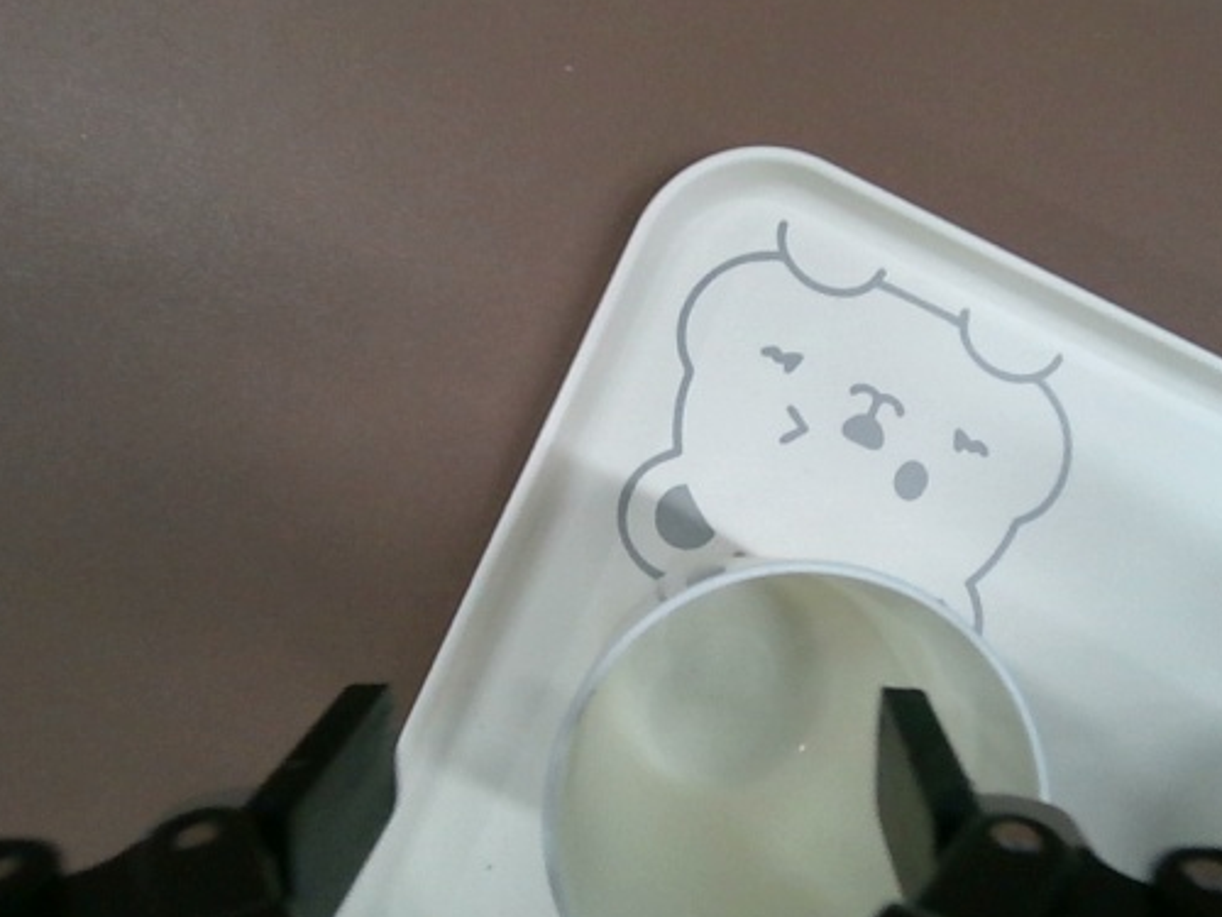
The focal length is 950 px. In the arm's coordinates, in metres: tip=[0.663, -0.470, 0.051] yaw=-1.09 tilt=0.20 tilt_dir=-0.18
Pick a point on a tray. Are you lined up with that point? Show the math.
Tray: pixel (1215, 578)
Where the gripper would land: (624, 696)
Error right in the picture: about 0.147 m
Error up in the picture: about 0.019 m
Picture right, in the arm's axes = (cos(yaw), sin(yaw)) = (cos(-1.09), sin(-1.09)) = (0.462, -0.887)
Picture up, in the arm's axes = (-sin(yaw), cos(yaw)) = (0.887, 0.462)
Move = error right * picture right + error up * picture up = 0.147 * (0.462, -0.887) + 0.019 * (0.887, 0.462) = (0.085, -0.122) m
New position = tip + move = (0.663, -0.470) + (0.085, -0.122) = (0.748, -0.592) m
Distance to move = sqrt(0.085^2 + (-0.122)^2) = 0.149 m
Lined up (within 0.02 m)? 0.149 >= 0.02, so no
